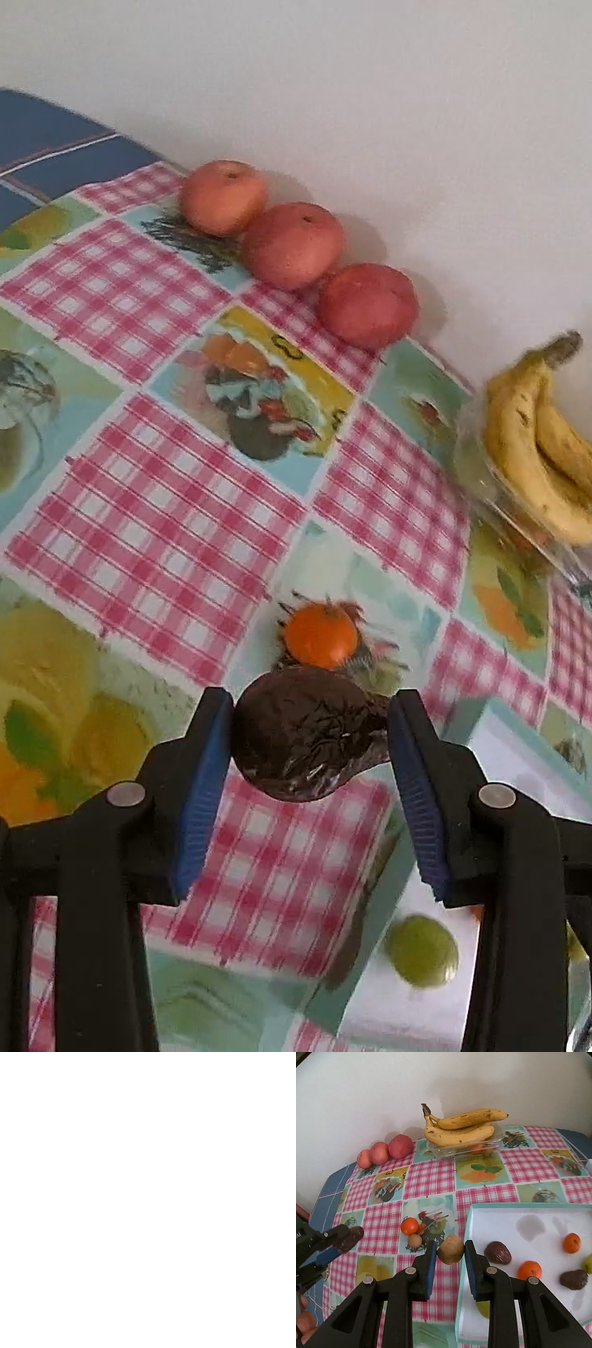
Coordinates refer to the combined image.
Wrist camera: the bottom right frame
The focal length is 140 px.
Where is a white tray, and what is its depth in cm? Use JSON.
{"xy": [536, 1211], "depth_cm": 22.8}
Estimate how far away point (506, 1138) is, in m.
0.354
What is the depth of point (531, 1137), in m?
0.335
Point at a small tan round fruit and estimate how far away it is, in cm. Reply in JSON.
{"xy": [451, 1252], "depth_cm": 11.2}
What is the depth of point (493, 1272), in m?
0.072
